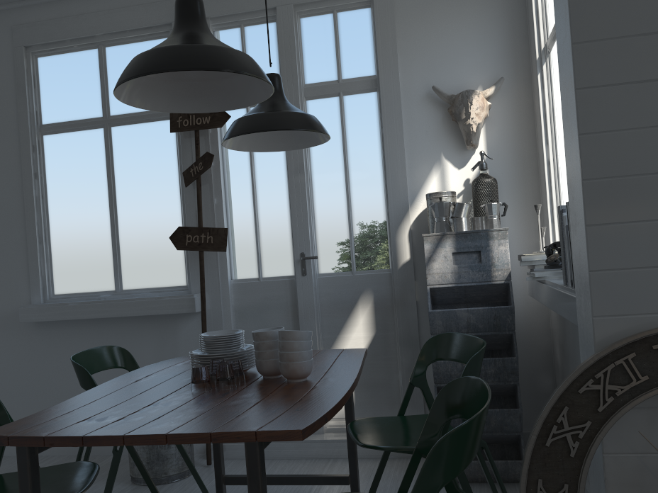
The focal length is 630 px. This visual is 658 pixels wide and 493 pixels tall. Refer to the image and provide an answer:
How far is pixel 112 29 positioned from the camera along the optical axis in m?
4.95

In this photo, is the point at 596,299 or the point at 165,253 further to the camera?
the point at 165,253

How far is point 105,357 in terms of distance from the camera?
3778 mm

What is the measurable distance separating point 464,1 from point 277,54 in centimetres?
140

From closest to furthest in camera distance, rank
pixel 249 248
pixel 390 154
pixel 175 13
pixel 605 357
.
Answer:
pixel 605 357 → pixel 175 13 → pixel 390 154 → pixel 249 248

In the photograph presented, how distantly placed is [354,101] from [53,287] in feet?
9.34

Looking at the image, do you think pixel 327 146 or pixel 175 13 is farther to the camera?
pixel 327 146

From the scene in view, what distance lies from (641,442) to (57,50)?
497 centimetres

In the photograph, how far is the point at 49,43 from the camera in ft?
16.7

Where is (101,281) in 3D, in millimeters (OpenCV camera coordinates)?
(-1830, 282, 5046)

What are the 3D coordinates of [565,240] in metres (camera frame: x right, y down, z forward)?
(0.99, -0.03, 2.64)

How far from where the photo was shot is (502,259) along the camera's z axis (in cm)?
373

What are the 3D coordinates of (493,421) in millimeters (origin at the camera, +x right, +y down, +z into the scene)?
(974, 1033, 3698)

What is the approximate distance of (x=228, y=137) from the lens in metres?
3.58

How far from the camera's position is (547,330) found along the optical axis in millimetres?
4297

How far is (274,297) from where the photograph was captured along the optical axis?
473 cm

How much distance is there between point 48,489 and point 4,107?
147 inches

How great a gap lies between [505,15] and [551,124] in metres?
0.95

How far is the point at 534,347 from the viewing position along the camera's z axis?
4.31 metres

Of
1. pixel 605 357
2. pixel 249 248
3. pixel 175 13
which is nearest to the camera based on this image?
pixel 605 357

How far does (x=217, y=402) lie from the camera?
228 cm

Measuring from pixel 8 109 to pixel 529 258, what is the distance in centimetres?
424

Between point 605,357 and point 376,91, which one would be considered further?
point 376,91
